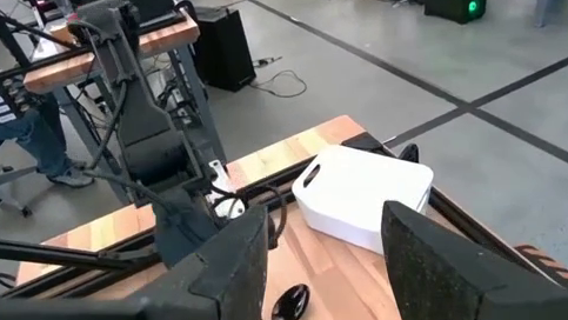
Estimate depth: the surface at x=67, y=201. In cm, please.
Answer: I'd say 226.2 cm.
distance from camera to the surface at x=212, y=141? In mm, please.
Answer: I'd estimate 2083 mm.
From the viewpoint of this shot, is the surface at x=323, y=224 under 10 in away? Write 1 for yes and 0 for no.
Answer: 0
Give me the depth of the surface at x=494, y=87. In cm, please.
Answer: 234.7 cm.
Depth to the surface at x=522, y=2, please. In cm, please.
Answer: Depth: 326.4 cm.
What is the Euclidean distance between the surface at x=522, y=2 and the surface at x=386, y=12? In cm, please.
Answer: 115.8 cm or so.
